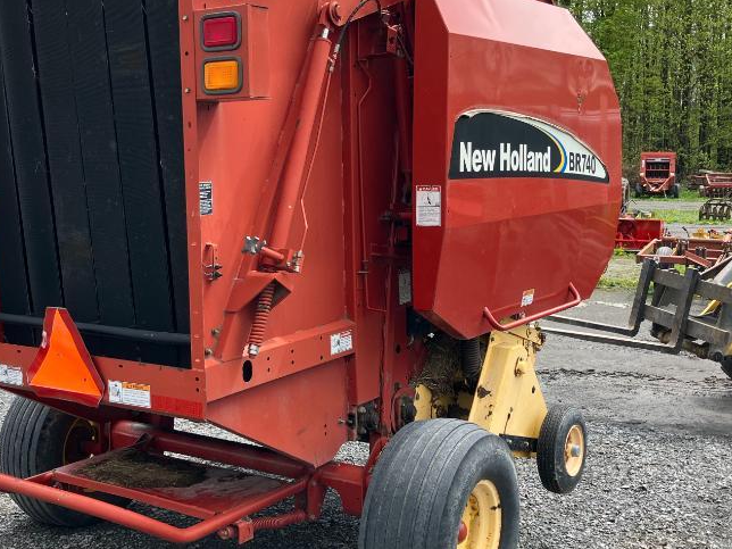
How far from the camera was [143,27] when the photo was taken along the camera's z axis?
3.07 metres

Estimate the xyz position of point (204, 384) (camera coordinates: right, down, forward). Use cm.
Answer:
(-55, 37, 307)

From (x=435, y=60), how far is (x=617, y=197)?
1936 mm

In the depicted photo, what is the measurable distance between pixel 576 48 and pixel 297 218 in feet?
6.77

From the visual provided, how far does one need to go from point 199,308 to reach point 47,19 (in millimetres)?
1264

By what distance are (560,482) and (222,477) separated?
1781 mm

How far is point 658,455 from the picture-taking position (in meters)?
6.01

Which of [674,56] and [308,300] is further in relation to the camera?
[674,56]

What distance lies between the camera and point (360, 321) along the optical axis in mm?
3872

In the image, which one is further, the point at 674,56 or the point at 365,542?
the point at 674,56

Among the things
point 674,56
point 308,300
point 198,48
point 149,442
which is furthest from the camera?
point 674,56

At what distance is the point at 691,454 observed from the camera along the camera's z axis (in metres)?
6.05

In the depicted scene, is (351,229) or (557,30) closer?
(351,229)

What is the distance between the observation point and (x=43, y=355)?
3479mm

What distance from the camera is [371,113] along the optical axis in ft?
12.5

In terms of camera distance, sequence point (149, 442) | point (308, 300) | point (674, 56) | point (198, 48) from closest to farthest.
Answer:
point (198, 48) < point (308, 300) < point (149, 442) < point (674, 56)

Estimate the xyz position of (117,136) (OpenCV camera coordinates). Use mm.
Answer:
(-899, -498, 3227)

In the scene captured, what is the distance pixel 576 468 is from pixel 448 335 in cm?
108

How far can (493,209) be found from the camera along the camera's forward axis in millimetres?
3953

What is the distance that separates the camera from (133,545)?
441cm

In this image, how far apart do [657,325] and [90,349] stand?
183 inches

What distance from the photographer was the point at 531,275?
14.6 ft

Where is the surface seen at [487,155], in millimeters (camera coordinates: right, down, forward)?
(504, -501, 3856)
